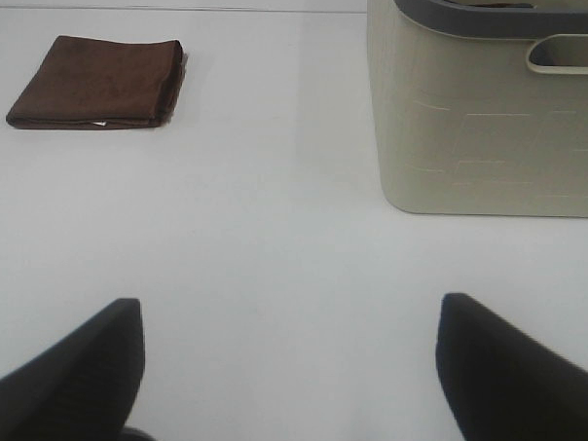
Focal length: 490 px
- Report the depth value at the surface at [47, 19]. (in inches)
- The distance from the camera to the surface at [47, 19] is 27.2in.
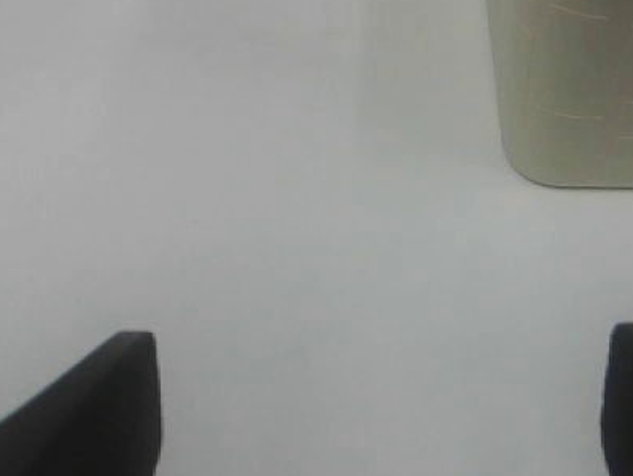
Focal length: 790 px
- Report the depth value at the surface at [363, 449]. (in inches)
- The distance from the camera to the surface at [363, 449] is 14.6in.
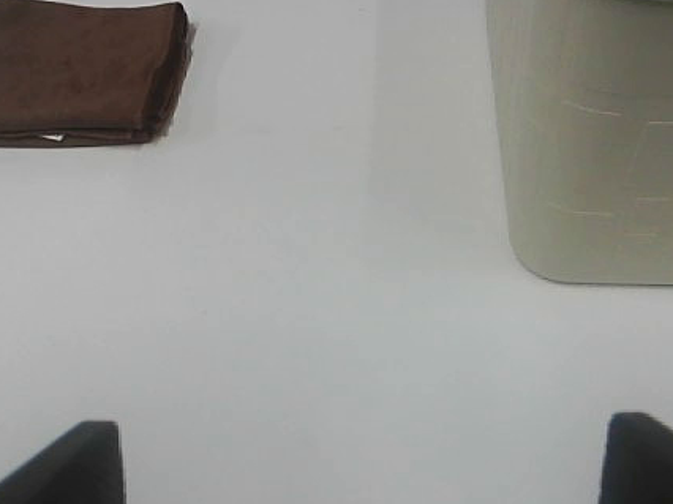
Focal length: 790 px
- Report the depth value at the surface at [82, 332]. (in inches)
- The distance from the camera to the surface at [82, 332] is 17.6in.
